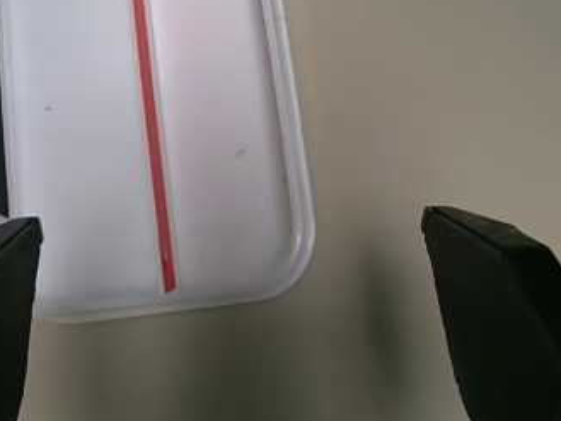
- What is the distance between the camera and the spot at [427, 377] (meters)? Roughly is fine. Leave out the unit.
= 0.17
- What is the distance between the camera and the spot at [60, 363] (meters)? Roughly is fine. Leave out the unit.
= 0.18
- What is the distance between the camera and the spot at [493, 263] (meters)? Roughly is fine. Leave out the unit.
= 0.10
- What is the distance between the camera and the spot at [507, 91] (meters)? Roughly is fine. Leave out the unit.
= 0.17
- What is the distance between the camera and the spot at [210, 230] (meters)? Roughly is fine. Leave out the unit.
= 0.18
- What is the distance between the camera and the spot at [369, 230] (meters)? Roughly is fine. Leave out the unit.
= 0.17
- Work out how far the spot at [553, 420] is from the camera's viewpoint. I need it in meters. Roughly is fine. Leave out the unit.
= 0.08
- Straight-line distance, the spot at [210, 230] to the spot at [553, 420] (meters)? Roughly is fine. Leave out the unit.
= 0.11
